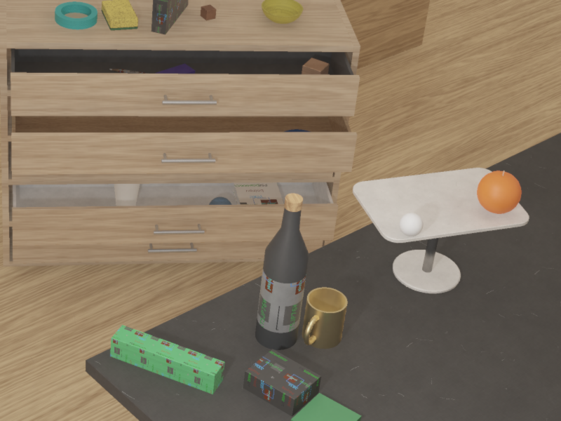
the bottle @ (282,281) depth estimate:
7.7 ft.
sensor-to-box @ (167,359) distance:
7.6 ft.
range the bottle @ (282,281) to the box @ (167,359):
0.8 ft.
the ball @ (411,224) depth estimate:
8.0 ft.
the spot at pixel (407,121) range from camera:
14.9 ft.
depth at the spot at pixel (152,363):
7.7 ft.
